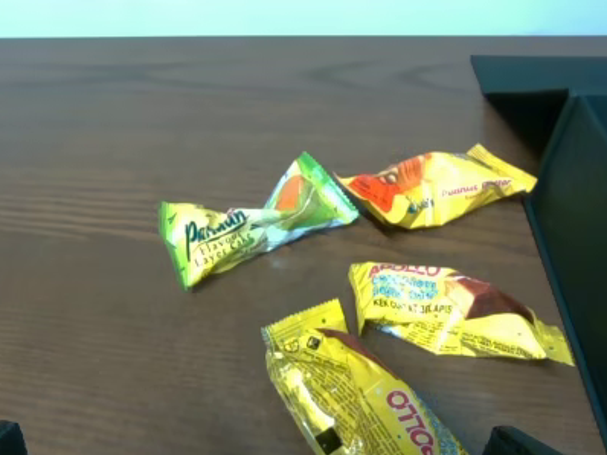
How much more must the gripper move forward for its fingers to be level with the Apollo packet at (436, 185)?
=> About 23.4 centimetres.
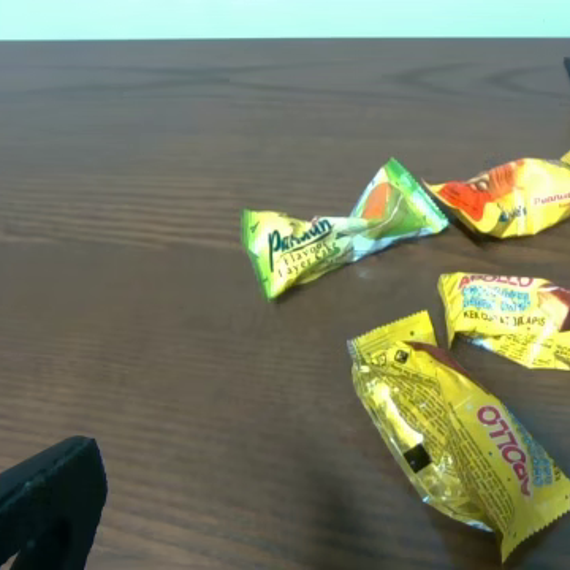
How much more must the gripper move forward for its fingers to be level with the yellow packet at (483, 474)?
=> About 7.6 centimetres.
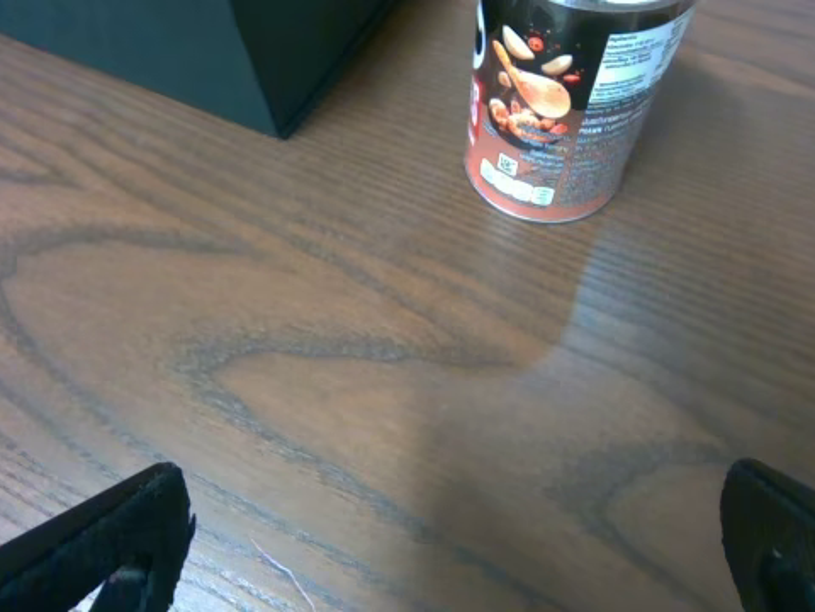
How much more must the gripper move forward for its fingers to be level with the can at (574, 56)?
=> About 9.8 centimetres.
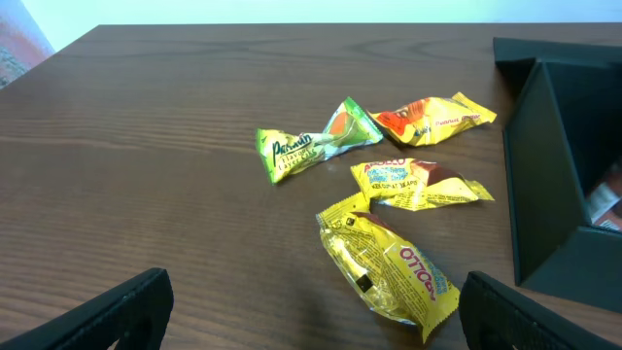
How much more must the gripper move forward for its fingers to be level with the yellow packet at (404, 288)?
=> About 7.7 centimetres.
